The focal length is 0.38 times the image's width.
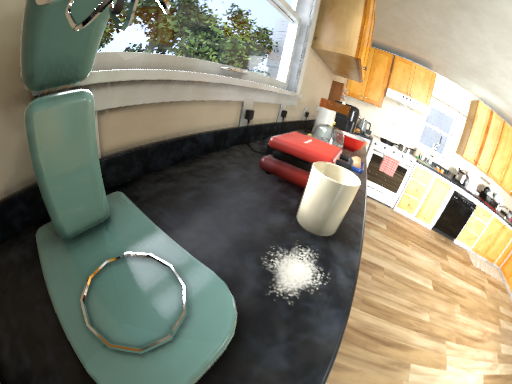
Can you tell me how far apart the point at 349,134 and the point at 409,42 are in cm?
214.9

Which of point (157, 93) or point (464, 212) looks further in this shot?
point (464, 212)

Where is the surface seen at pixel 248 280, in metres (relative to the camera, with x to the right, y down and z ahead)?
(-0.011, 0.124, 0.254)

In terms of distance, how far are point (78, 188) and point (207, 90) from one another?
0.44 m

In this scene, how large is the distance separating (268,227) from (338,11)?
135.9cm

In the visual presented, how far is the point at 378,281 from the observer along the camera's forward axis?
1.35m

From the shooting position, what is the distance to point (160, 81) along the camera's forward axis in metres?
0.36

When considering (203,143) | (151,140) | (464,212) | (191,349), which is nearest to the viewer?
(191,349)

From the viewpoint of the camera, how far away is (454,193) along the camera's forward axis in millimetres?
1895

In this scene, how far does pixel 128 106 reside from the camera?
334 millimetres

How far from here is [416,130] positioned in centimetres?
243.1

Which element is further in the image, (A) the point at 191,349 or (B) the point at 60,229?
(B) the point at 60,229

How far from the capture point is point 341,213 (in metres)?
0.34

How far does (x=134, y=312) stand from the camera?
0.484ft

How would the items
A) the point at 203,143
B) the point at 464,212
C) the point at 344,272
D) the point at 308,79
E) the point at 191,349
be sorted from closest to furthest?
the point at 191,349, the point at 344,272, the point at 203,143, the point at 308,79, the point at 464,212

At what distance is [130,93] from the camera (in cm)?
31.2

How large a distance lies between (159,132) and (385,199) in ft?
10.39

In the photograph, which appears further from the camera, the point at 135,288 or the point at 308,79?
the point at 308,79

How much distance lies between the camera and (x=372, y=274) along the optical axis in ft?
4.66

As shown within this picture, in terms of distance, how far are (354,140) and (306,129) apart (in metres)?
0.50

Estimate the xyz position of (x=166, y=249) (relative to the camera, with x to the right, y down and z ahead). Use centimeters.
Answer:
(-11.9, 7.7, 23.3)

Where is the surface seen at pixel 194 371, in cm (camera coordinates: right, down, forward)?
(-5.5, 16.1, 11.5)

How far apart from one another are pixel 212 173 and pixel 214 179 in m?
0.03
